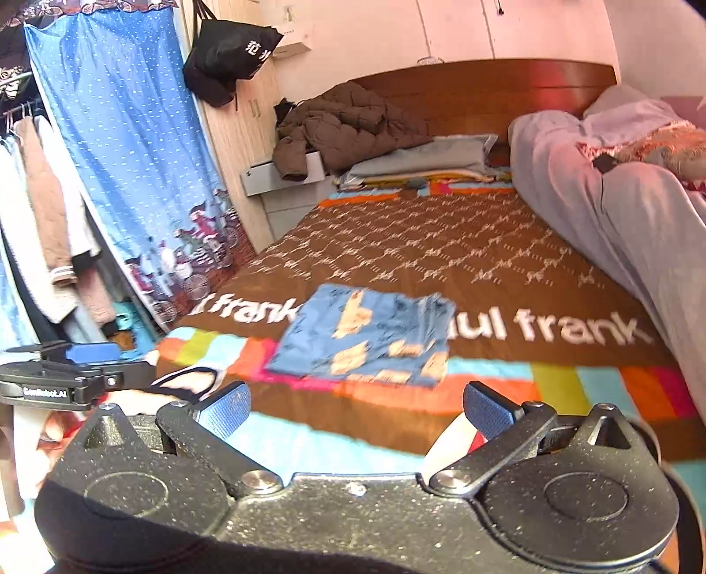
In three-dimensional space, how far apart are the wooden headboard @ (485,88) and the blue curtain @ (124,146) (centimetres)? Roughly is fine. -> 158 cm
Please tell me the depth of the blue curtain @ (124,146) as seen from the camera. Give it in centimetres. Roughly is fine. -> 80 cm
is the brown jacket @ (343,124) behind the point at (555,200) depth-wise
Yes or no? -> yes
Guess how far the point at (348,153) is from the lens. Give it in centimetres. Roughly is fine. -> 130 cm
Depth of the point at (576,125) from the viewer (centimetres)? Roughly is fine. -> 89 cm
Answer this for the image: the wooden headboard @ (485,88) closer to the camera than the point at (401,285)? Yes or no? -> no
